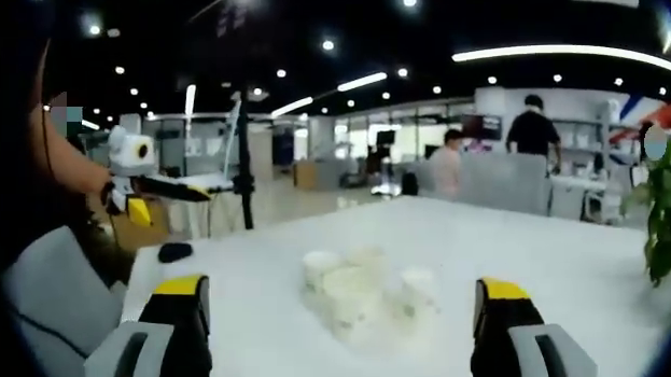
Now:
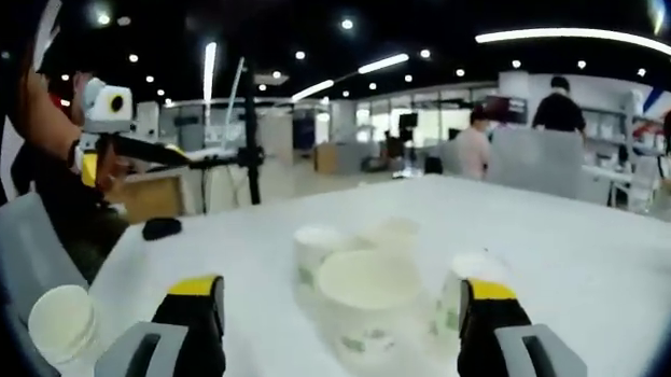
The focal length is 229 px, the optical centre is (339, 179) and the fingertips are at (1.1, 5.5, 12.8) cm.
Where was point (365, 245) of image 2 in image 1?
[352, 263]
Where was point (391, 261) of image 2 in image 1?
[374, 276]
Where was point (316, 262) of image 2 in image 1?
[315, 277]
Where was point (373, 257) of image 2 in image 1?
[359, 272]
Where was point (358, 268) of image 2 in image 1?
[349, 279]
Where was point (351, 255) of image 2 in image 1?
[342, 271]
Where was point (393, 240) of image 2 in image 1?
[374, 260]
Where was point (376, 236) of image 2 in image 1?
[360, 256]
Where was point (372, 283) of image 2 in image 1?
[358, 288]
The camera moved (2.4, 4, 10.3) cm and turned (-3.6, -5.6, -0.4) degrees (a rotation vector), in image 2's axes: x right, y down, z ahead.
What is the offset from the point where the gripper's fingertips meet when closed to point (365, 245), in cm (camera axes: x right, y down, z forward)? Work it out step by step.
In image 1: (352, 263)
Lens distortion: too large to triangulate
Depth ≈ 21.1 cm
Right of the camera = (x − centre x) × depth ÷ focal length = (365 − 339) × 21.1 ÷ 229 = 2.4 cm
Down from the camera = (y − centre y) × depth ÷ focal length = (245 − 179) × 21.1 ÷ 229 = 6.1 cm
From the fingertips = (right, down, depth) − fingertips = (2.4, 6.1, 21.1) − (1.1, 5.5, 12.8) = (1.3, 0.6, 8.3) cm
Is that point where the fingertips would close? no
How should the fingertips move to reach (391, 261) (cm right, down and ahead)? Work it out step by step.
In image 1: (374, 276)
Lens distortion: small
Without the rotation = (374, 276) rotated by (3.6, 5.6, 0.4) degrees = (396, 261)
Disparity in x = 396 − 391 = 5 px, too small to triangulate
Depth ≈ 16.7 cm
Right of the camera ≈ 4.0 cm
Down from the camera ≈ 6.3 cm
From the fingertips = (right, down, depth) − fingertips = (4.0, 6.3, 16.7) − (1.1, 5.5, 12.8) = (2.9, 0.8, 3.9) cm
Is that point where the fingertips would close? no
